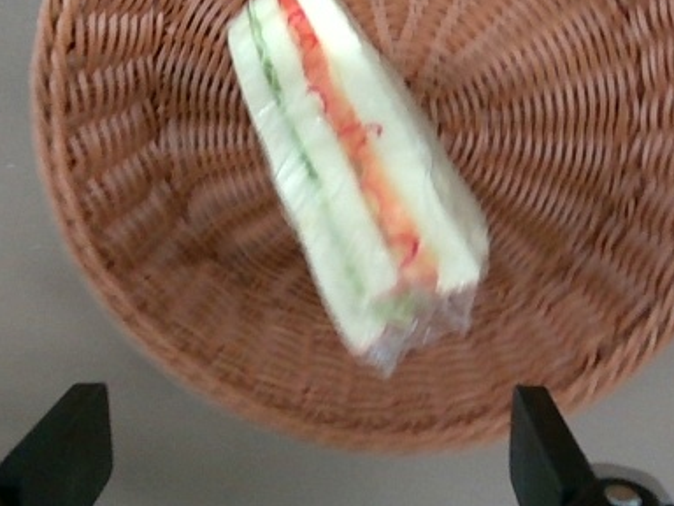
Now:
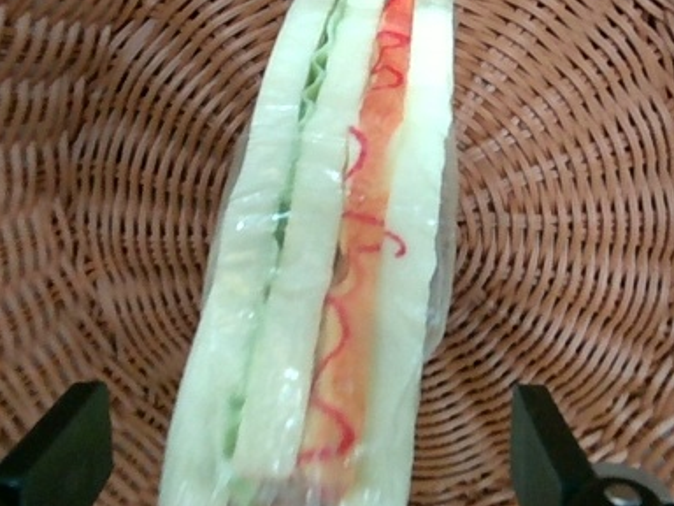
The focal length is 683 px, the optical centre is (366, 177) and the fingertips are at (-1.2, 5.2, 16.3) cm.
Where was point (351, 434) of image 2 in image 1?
[415, 239]
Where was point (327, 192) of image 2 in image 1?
[321, 132]
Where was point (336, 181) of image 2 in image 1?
[322, 122]
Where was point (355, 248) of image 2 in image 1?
[355, 149]
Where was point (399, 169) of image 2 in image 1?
[347, 86]
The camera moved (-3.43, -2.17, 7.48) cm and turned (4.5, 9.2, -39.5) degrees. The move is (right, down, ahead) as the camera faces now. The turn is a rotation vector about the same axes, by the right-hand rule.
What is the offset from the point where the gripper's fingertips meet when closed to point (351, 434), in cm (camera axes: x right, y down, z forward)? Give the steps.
Same point in image 1: (415, 239)
Lens distortion: small
Without the rotation = (415, 239) rotated by (-4.5, -9.2, 39.5) degrees = (244, 271)
Parallax in y = 271 - 434 = -163 px
Pixels from centre = 271 - 177 = 94 px
Depth = (focal length · move down - pixels from centre · move ahead) / parallax = (683 · (-2.17) - 94 · 7.48) / (-163) = (-1482.11 - 703.12) / (-163) = -2185.23 / (-163) = 13.4 cm
Right of the camera = (x - centre x) · depth / focal length = (351 - 366) · 13.4 / 683 = -0.3 cm
Down from the camera = (y - centre y) · depth / focal length = (434 - 177) · 13.4 / 683 = 5.0 cm
Offset = (right, down, depth) - fingertips = (-0.3, 5.0, 13.4) - (-1.2, 5.2, 16.3) = (0.9, -0.2, -2.9) cm
Would closing now pinch that exact spot? maybe
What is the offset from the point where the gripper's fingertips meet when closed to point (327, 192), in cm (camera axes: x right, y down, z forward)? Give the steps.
Same point in image 1: (321, 132)
Lens distortion: small
Without the rotation = (321, 132) rotated by (-4.5, -9.2, 39.5) degrees = (240, 126)
Parallax in x = 240 - 327 = -87 px
Pixels from centre = 240 - 366 = -126 px
Depth = (focal length · move right - pixels from centre · move ahead) / parallax = (683 · (-3.43) - (-126) · 7.48) / (-87) = (-2342.69 - (-942.48)) / (-87) = -1400.21 / (-87) = 16.1 cm
Right of the camera = (x - centre x) · depth / focal length = (327 - 366) · 16.1 / 683 = -0.9 cm
Down from the camera = (y - centre y) · depth / focal length = (192 - 177) · 16.1 / 683 = 0.4 cm
Offset = (right, down, depth) - fingertips = (-0.9, 0.4, 16.1) - (-1.2, 5.2, 16.3) = (0.3, -4.8, -0.2) cm
Would closing now pinch that exact spot? no
